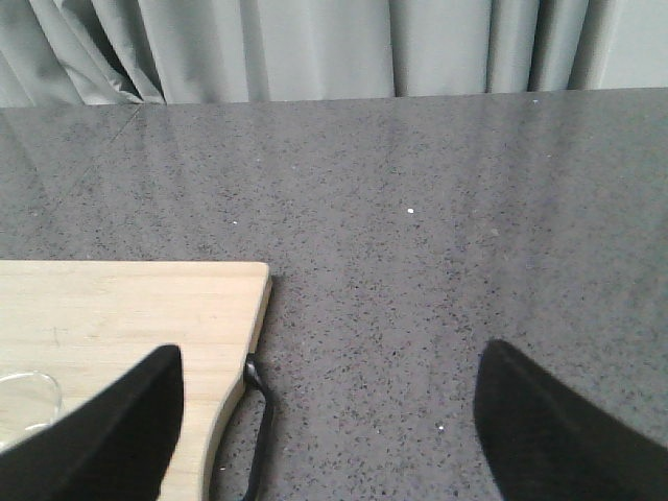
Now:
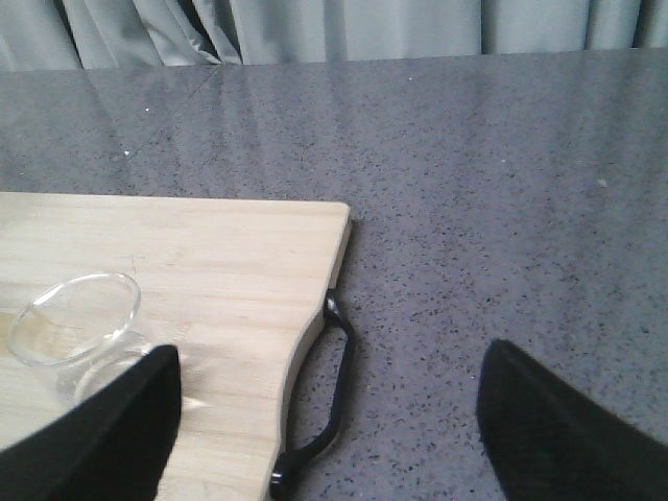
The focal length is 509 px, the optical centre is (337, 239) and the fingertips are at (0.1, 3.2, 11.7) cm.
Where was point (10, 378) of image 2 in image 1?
out of view
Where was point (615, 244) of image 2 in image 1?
[502, 294]
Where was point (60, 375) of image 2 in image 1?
out of view
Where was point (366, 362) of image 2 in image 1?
[284, 424]
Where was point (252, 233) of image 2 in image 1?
[174, 298]
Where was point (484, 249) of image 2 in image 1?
[392, 303]
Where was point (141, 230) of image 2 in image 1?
[63, 299]
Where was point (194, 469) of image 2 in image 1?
out of view
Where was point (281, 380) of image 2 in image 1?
[202, 453]
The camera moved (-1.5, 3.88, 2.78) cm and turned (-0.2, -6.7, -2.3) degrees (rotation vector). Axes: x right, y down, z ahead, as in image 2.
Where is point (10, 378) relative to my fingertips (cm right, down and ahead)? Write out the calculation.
Same point in image 1: out of view, so can't triangulate
Estimated depth ≈ 25.6 cm
Right of the camera ≈ -16.2 cm
Down from the camera ≈ 6.9 cm
Offset = (right, down, depth) - fingertips = (-16.2, 6.9, 25.6) - (0.1, 3.2, 11.7) = (-16.3, 3.7, 13.9) cm
Between the fingers? no
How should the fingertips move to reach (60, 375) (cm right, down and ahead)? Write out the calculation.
Same point in image 1: out of view, so can't triangulate
Estimated depth ≈ 21.0 cm
Right of the camera ≈ -11.3 cm
Down from the camera ≈ 5.5 cm
Offset = (right, down, depth) - fingertips = (-11.3, 5.5, 21.0) - (0.1, 3.2, 11.7) = (-11.4, 2.3, 9.3) cm
Between the fingers? no
